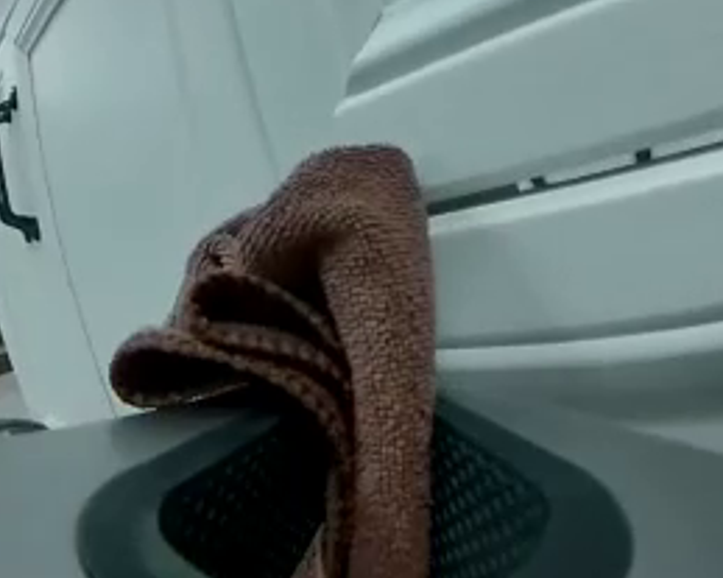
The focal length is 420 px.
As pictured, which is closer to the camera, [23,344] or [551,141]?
[551,141]

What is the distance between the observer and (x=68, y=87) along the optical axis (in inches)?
8.21

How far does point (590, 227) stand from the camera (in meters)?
0.079

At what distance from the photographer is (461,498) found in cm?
8.3

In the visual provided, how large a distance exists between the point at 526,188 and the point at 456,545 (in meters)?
0.077

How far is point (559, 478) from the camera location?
0.063 meters

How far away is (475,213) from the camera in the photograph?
93mm

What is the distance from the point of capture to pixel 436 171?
9.4 centimetres

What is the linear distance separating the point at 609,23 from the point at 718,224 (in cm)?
4.5

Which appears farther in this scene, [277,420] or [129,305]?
[129,305]

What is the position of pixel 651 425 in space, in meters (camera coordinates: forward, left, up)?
(0.094, -0.070, -0.037)

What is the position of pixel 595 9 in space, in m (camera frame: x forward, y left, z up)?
(0.062, -0.046, 0.051)

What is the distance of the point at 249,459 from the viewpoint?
78 mm

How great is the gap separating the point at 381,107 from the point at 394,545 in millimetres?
98

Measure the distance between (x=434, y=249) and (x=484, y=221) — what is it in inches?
0.58

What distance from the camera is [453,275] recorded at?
0.101 metres

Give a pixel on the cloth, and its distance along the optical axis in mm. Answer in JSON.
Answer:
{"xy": [316, 364], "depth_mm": 87}

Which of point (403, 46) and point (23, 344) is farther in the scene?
point (23, 344)
